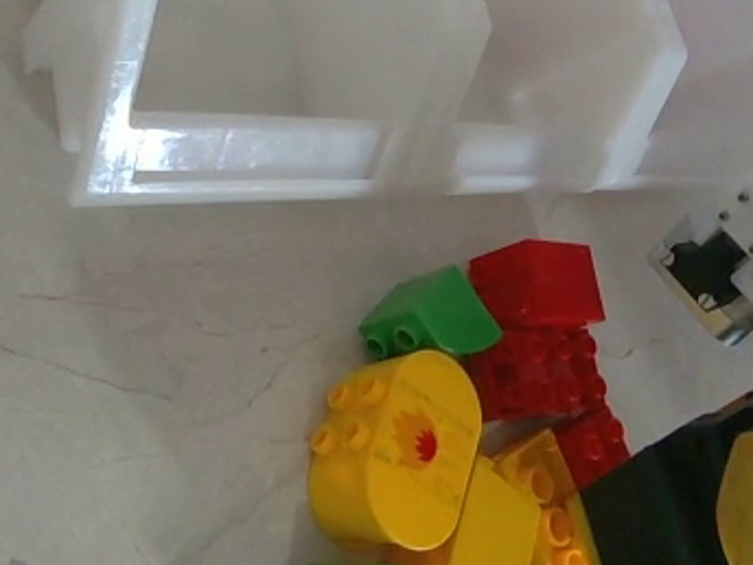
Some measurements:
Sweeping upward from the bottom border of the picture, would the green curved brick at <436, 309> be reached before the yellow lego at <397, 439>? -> no
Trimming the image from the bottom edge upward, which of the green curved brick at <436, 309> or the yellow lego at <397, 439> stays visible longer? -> the green curved brick
